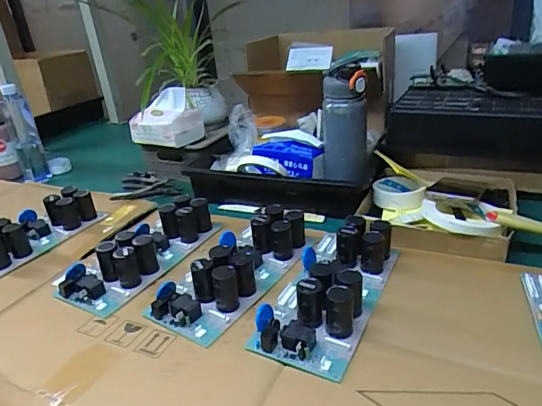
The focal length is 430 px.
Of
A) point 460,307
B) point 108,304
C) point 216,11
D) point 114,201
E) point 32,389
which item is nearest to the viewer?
point 32,389

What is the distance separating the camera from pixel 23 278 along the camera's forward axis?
2.170 ft

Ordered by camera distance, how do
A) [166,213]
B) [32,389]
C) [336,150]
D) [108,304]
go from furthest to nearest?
[336,150] → [166,213] → [108,304] → [32,389]

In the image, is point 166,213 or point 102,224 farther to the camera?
point 102,224

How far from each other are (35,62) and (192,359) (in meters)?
1.390

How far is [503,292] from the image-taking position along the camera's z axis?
20.91 inches

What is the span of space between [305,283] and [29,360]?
335mm

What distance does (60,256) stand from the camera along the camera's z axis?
2.349 ft

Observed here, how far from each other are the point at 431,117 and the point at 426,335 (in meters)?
0.451

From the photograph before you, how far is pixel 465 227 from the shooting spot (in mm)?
608

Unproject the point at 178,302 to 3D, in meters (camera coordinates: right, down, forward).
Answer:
(-0.114, 0.123, 0.533)

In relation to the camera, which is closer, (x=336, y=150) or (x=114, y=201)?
(x=336, y=150)

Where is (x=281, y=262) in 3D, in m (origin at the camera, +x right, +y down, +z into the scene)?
(0.015, 0.086, 0.626)

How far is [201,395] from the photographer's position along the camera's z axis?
0.433 meters

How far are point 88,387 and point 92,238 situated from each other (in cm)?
34.1

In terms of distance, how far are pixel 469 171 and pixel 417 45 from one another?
487 millimetres

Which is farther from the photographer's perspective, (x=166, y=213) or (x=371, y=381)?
(x=166, y=213)

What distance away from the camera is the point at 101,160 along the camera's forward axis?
1.136 metres

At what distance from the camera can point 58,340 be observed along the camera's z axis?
531 millimetres

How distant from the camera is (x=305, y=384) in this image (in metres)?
0.438

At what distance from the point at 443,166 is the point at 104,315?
0.640 m

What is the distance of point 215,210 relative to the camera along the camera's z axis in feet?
2.729

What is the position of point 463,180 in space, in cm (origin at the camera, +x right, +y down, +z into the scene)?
(34.6, -4.1, 77.4)
